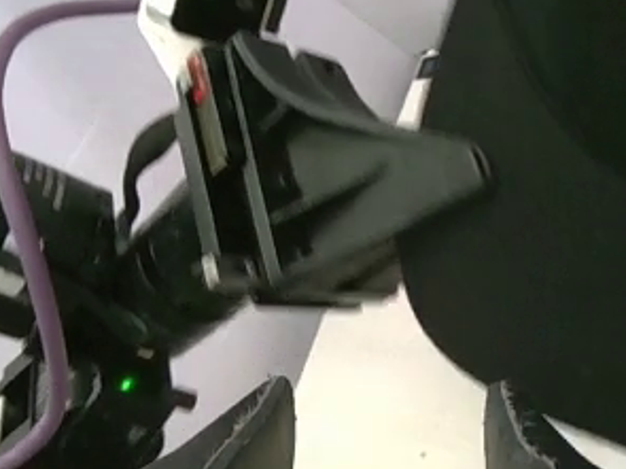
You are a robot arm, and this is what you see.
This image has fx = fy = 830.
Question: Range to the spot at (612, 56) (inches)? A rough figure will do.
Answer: 8 inches

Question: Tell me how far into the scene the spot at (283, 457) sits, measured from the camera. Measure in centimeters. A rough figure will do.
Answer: 14 centimeters

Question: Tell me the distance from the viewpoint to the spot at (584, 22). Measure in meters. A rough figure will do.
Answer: 0.22 meters

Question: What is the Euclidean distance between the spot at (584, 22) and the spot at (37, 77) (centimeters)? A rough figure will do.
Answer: 76 centimeters

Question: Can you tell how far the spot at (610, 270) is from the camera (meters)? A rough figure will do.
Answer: 0.23 meters

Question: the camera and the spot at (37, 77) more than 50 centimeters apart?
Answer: yes

